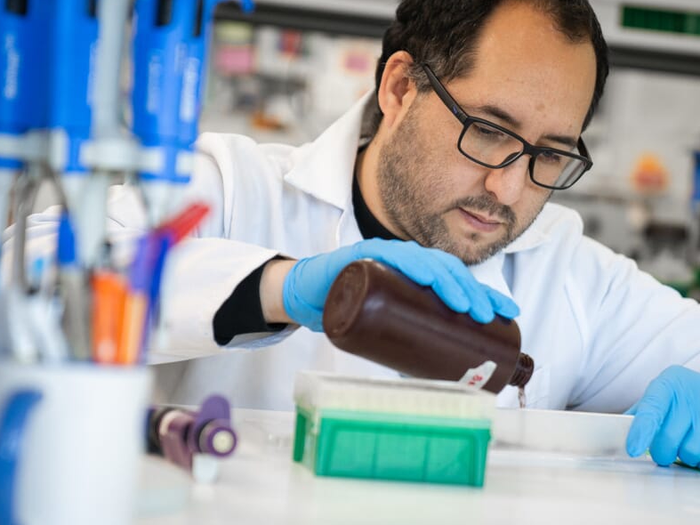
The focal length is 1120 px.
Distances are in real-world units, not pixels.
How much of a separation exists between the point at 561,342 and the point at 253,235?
577mm

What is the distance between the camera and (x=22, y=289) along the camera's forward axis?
0.84 m

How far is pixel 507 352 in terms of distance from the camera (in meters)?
1.20

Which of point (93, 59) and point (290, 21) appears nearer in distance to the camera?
point (93, 59)

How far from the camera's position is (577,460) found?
1242 millimetres

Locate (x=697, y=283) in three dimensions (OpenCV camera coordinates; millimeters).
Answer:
(1095, 66, 3459)

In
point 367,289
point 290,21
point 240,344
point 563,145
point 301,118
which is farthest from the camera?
point 301,118

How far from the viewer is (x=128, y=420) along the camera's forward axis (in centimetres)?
68

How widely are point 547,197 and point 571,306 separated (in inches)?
9.2

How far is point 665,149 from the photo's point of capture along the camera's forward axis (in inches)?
250

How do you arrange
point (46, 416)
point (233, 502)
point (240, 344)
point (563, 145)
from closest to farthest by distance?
1. point (46, 416)
2. point (233, 502)
3. point (240, 344)
4. point (563, 145)

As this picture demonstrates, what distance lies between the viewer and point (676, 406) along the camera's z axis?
1298 millimetres

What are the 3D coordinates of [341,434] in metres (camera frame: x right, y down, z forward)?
(-0.01, 0.16, 1.01)

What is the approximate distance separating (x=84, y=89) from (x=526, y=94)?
1109 mm

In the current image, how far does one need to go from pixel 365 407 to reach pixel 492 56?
932 millimetres

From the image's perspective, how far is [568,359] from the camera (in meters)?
1.97

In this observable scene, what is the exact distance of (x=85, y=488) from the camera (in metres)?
0.67

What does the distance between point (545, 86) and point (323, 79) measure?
3956 mm

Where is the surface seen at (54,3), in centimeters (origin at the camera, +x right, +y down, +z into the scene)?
(-19, -17, 73)

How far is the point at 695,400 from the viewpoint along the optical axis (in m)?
1.33

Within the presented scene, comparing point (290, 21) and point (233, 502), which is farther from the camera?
point (290, 21)

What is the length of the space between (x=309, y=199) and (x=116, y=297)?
4.27 feet

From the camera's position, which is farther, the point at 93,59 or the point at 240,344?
the point at 240,344
